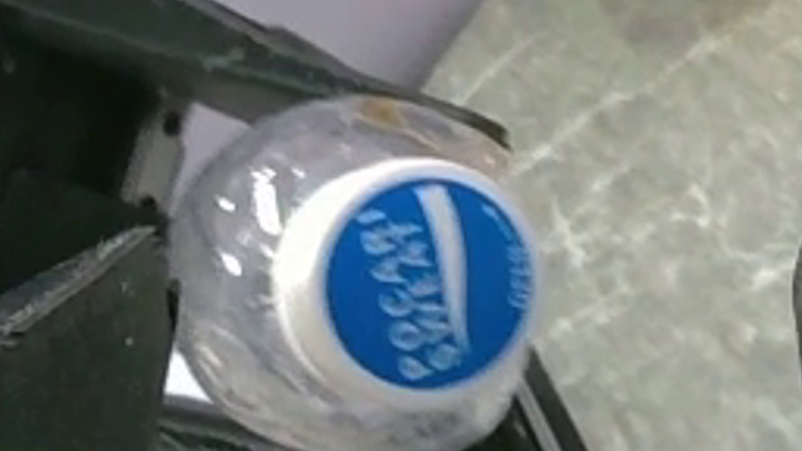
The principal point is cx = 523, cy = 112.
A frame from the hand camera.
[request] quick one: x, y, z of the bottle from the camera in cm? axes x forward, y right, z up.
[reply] (14.4, -1.9, -1.8)
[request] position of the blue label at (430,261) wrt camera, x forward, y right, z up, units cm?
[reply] (14.8, -1.1, -1.8)
